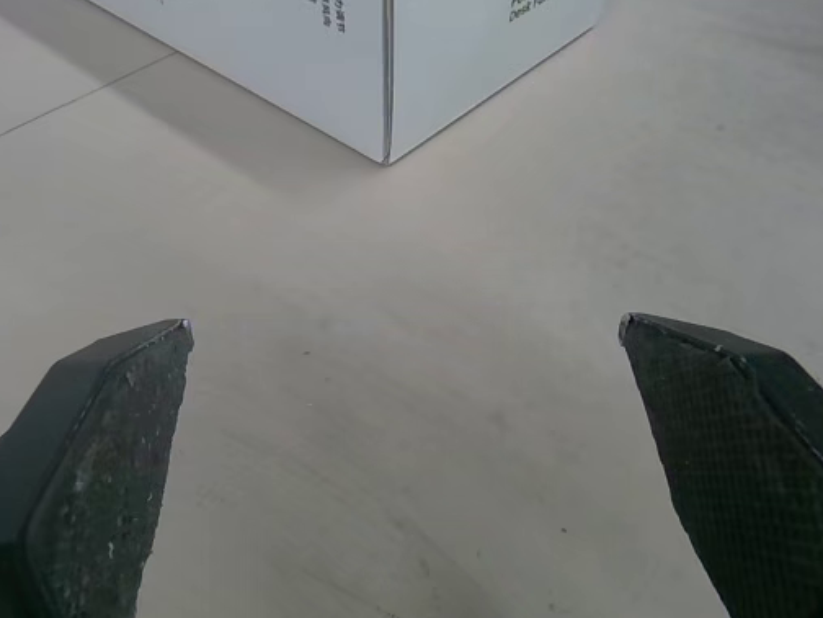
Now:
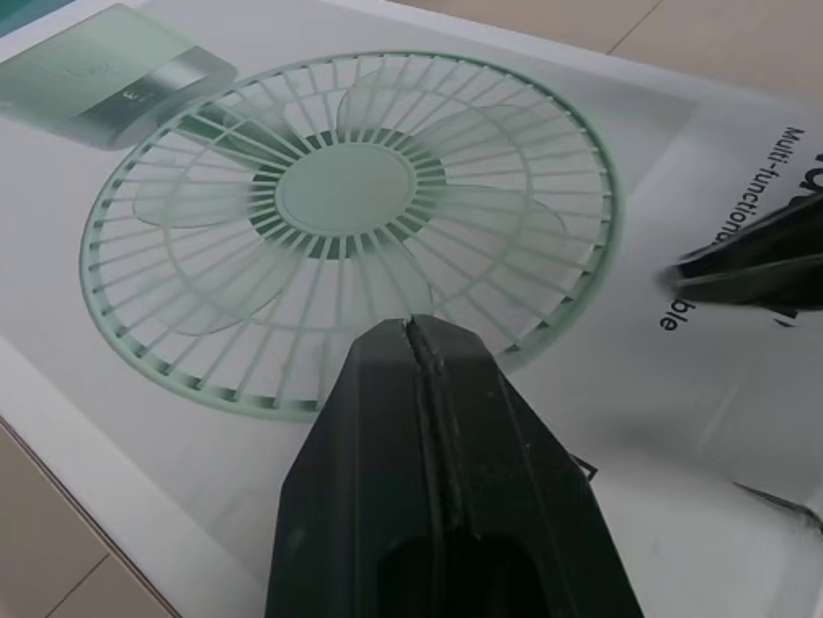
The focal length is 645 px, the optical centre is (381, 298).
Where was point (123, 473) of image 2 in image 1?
out of view
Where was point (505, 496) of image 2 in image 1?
on the gripper
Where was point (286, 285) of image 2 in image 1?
out of view
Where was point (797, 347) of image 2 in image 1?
out of view
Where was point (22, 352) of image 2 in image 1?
out of view
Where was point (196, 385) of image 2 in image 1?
out of view
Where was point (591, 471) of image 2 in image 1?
out of view
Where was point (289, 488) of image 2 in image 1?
on the gripper
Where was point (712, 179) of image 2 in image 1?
out of view
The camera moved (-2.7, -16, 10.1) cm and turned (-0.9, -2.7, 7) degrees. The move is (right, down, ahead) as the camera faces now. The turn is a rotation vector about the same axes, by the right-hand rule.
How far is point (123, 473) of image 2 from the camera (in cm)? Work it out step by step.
Match in image 1: out of view, so can't triangulate
Depth by eye ≈ 9.8 cm
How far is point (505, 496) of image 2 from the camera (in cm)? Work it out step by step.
Match in image 1: it moves with the camera, so can't triangulate
Depth by eye ≈ 6.4 cm
